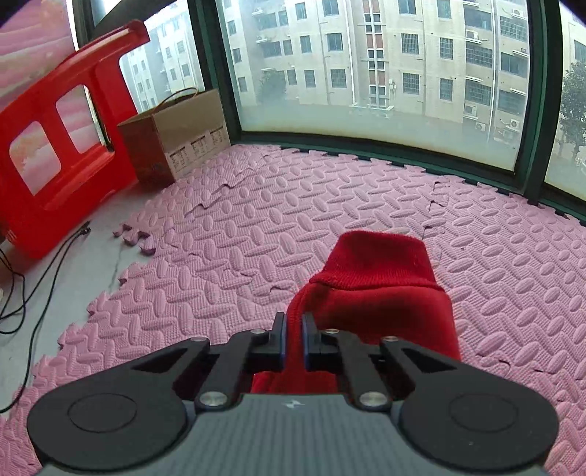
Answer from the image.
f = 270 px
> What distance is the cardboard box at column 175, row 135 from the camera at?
about 0.419 metres
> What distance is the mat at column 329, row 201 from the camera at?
about 0.319 metres
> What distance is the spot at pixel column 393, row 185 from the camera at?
about 0.333 metres
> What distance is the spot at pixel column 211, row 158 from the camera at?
about 0.499 metres
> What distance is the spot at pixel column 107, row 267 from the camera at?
about 0.299 metres
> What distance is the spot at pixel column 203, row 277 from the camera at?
about 0.254 metres
